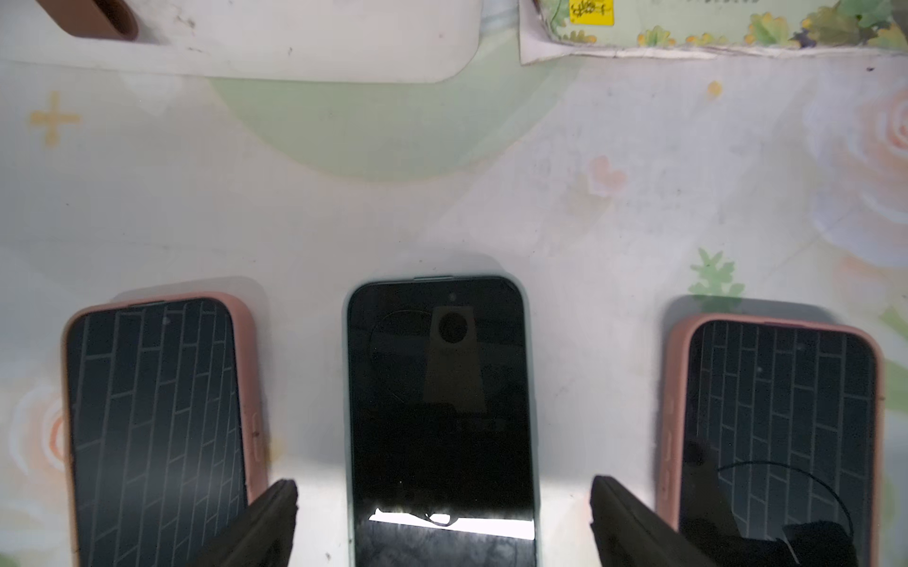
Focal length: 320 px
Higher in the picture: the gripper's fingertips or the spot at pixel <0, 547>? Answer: In the picture, the gripper's fingertips appear higher than the spot at pixel <0, 547>.
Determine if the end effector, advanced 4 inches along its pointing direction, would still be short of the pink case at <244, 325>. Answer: No
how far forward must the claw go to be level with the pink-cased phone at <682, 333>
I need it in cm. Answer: Approx. 4.5 centimeters.
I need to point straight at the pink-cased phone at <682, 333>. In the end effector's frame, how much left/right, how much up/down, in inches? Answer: It's 3.7 inches right and 0.8 inches up in the gripper's frame.
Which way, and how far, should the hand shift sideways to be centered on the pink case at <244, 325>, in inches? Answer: I'd say 3.2 inches left.
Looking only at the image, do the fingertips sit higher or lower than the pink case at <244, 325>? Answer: The fingertips are lower in the image.
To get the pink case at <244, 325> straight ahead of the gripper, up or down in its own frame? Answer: To aim directly at the pink case at <244, 325>, the end effector must shift, in its own frame, up.
